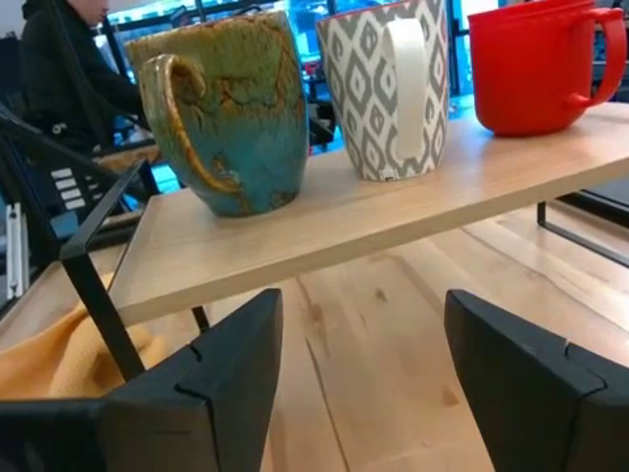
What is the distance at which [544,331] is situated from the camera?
79 mm

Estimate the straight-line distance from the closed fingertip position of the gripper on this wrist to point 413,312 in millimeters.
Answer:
289

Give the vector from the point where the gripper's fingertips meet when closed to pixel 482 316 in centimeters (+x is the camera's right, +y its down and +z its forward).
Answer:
(1.9, -0.2, -2.2)

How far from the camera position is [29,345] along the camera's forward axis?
1.188 ft

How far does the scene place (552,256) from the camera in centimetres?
41.5

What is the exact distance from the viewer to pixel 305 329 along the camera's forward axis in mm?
392

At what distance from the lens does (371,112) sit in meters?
0.260

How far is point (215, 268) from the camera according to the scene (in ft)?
0.712

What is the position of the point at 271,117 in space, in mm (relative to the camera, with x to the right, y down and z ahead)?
(-23, -66, 239)

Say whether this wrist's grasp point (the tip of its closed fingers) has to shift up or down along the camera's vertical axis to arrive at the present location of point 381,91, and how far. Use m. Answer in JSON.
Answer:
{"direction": "up", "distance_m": 0.104}

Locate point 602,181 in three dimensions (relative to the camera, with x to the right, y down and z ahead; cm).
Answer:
(16.6, -3.1, 23.5)

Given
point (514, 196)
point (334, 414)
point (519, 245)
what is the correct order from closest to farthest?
1. point (514, 196)
2. point (334, 414)
3. point (519, 245)

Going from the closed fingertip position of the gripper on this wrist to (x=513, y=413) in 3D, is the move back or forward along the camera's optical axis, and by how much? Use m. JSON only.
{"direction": "back", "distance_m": 0.034}

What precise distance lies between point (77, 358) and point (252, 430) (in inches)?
13.04

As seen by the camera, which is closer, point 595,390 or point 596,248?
point 595,390

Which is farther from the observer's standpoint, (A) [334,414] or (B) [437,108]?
(A) [334,414]

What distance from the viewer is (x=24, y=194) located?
0.629 m

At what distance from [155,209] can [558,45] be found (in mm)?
303

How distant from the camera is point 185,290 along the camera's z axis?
0.670 feet

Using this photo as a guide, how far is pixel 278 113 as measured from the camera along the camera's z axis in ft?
0.791

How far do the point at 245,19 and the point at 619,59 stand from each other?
222 mm

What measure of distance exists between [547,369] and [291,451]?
0.254m

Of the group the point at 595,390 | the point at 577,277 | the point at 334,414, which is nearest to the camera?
the point at 595,390

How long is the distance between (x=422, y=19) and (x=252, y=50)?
0.097 metres

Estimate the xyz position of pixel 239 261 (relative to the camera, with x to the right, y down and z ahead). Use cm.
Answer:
(-3.8, 1.3, 21.9)

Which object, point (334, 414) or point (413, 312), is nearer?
point (334, 414)

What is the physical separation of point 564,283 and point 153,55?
0.372 metres
